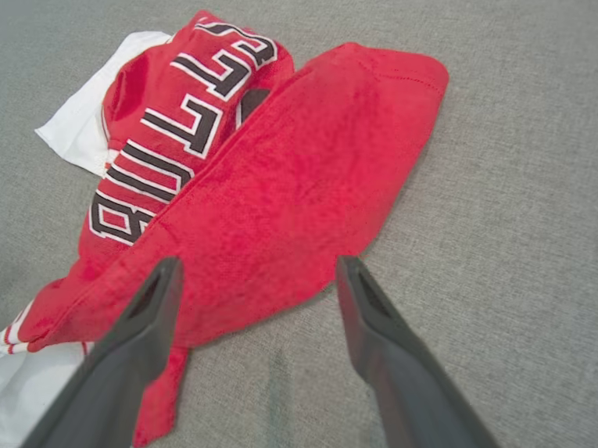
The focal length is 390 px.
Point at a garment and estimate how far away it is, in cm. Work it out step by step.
Pixel: (73, 133)
Opposite edges: (65, 160), (143, 31)
Size in the image = sqrt((143 - 65)^2 + (160 - 31)^2) = 151 px
True size: about 12.7 cm
Distance from the camera = focal length * true size / size in the image = 390 * 12.7 / 151 = 32.8 cm
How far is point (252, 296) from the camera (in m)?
0.200
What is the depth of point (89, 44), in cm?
36.7
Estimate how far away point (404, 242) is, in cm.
20.4
